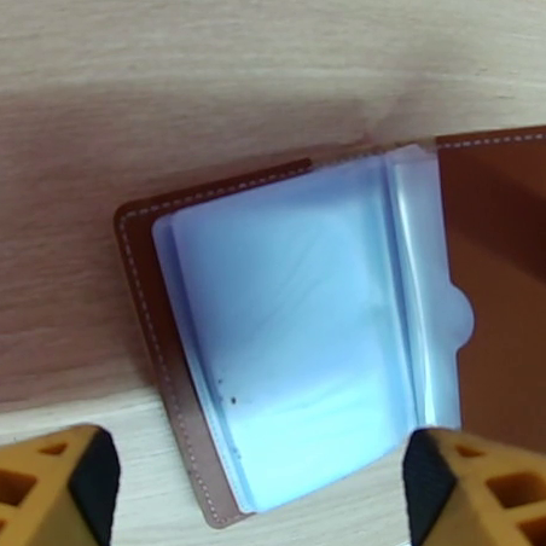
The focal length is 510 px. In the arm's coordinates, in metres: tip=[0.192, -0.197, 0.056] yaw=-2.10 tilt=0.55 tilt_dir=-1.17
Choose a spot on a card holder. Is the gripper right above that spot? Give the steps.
Card holder: pixel (530, 211)
Where the gripper would land: (210, 380)
Offset right in the image ≈ 0.073 m
Offset up in the image ≈ 0.045 m
Image right, in the arm's axes = (cos(yaw), sin(yaw)) = (cos(-2.10), sin(-2.10)) = (-0.505, -0.863)
Image up, in the arm's axes = (-sin(yaw), cos(yaw)) = (0.863, -0.505)
Move = offset right · image right + offset up · image up = 0.073 · (-0.505, -0.863) + 0.045 · (0.863, -0.505) = (0.002, -0.086) m
Target = tip + move = (0.192, -0.197) + (0.002, -0.086) = (0.194, -0.283) m
Distance to move = √(0.002² + (-0.086)²) = 0.086 m
Lined up (within 0.02 m)? 0.086 ≥ 0.02, so no
